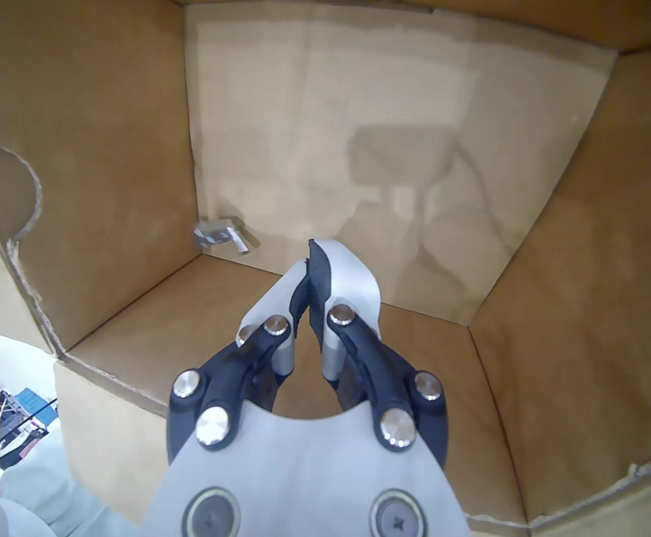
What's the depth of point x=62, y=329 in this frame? 0.154m
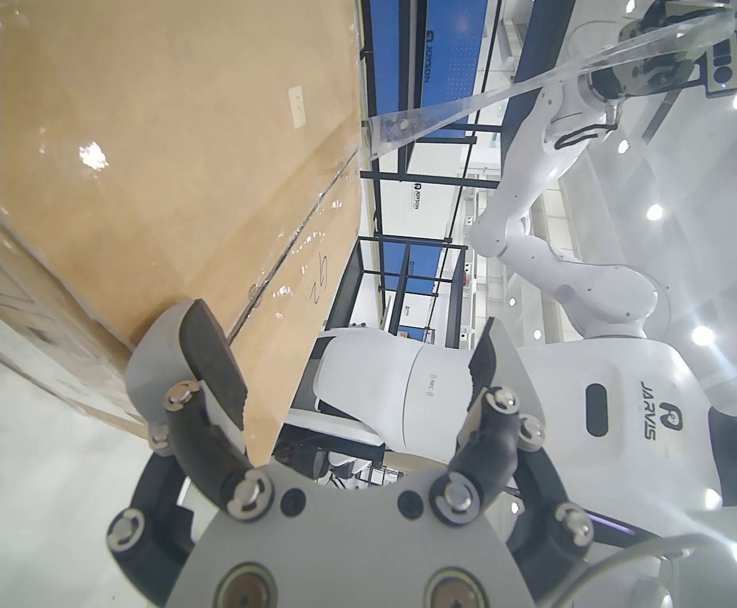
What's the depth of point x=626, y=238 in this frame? 3.474m
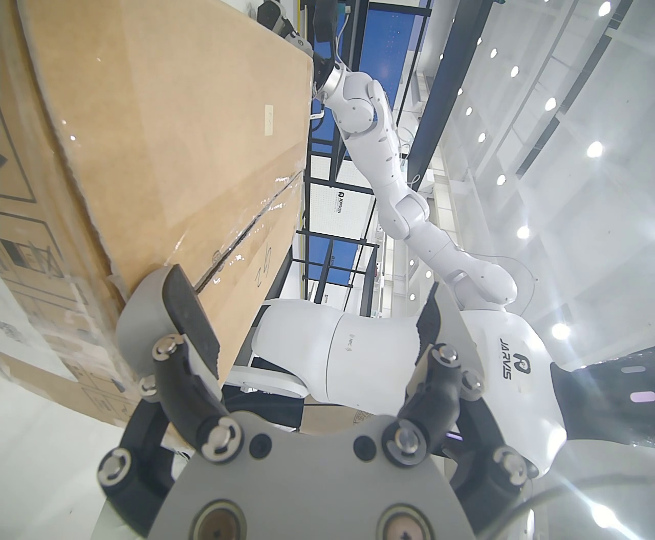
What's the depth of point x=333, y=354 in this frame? 0.526m
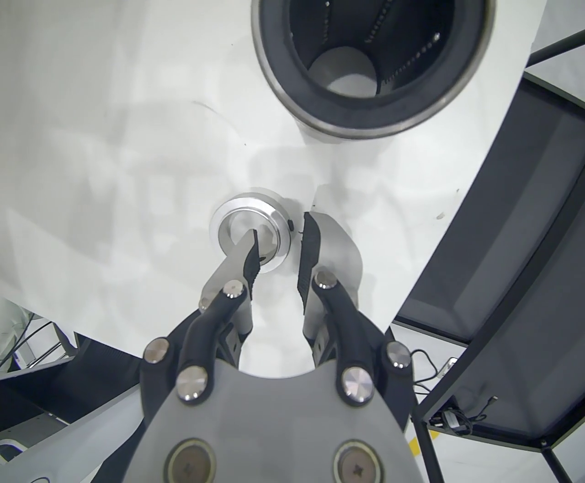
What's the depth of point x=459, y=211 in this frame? 0.620m
